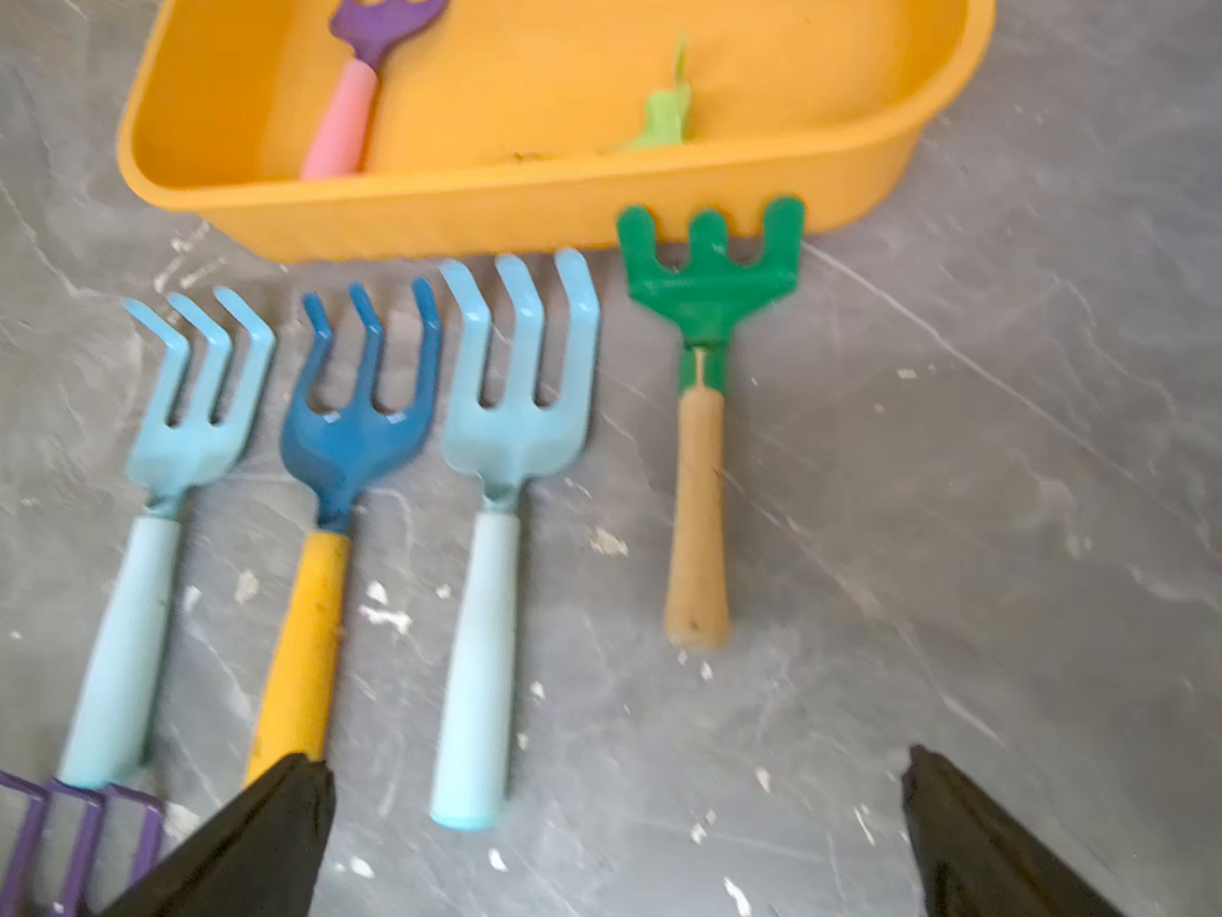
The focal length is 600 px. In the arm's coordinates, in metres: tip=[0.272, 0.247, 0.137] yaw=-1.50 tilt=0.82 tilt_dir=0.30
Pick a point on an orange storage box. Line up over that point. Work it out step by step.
Orange storage box: at (831, 11)
Where the gripper would land: (682, 717)
Error right in the picture ≈ 0.083 m
Error up in the picture ≈ 0.295 m
Picture right, in the arm's axes = (cos(yaw), sin(yaw)) = (cos(-1.50), sin(-1.50)) = (0.071, -0.997)
Picture up, in the arm's axes = (-sin(yaw), cos(yaw)) = (0.997, 0.071)
Move = error right * picture right + error up * picture up = 0.083 * (0.071, -0.997) + 0.295 * (0.997, 0.071) = (0.300, -0.062) m
Goal = tip + move = (0.272, 0.247) + (0.300, -0.062) = (0.572, 0.185) m
Length of the move = sqrt(0.300^2 + (-0.062)^2) = 0.306 m
Lined up already (within 0.02 m)? 0.306 >= 0.02, so no
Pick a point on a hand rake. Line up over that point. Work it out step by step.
Hand rake: at (707, 295)
Where the gripper would land: (682, 717)
Error right in the picture ≈ 0.018 m
Error up in the picture ≈ 0.150 m
Picture right, in the arm's axes = (cos(yaw), sin(yaw)) = (cos(-1.50), sin(-1.50)) = (0.071, -0.997)
Picture up, in the arm's axes = (-sin(yaw), cos(yaw)) = (0.997, 0.071)
Move = error right * picture right + error up * picture up = 0.018 * (0.071, -0.997) + 0.150 * (0.997, 0.071) = (0.151, -0.007) m
Goal = tip + move = (0.272, 0.247) + (0.151, -0.007) = (0.423, 0.240) m
Length of the move = sqrt(0.151^2 + (-0.007)^2) = 0.151 m
Lined up already (within 0.02 m)? 0.151 >= 0.02, so no
